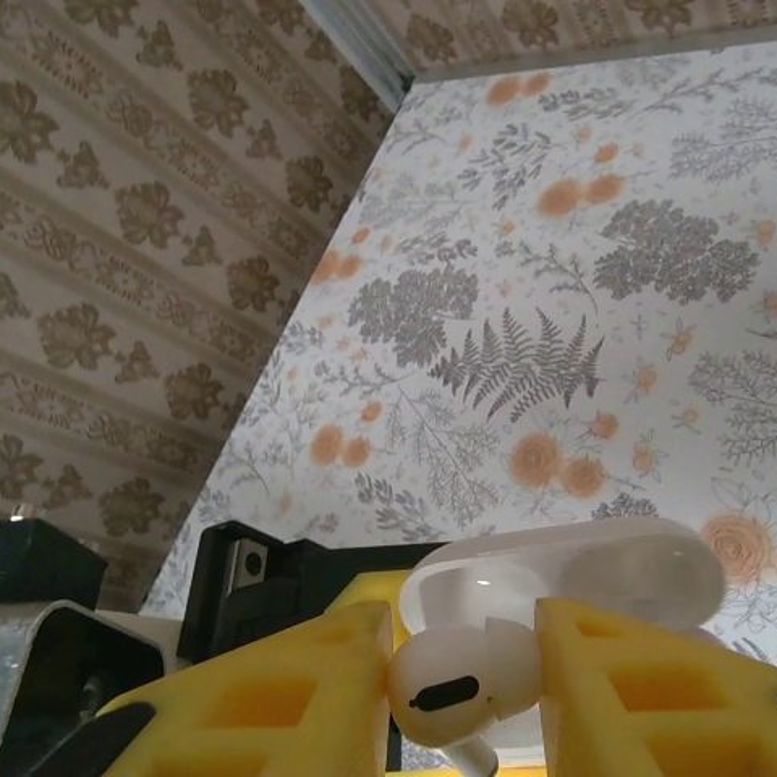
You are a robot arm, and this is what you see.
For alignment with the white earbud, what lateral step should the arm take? Left 0.1 centimeters
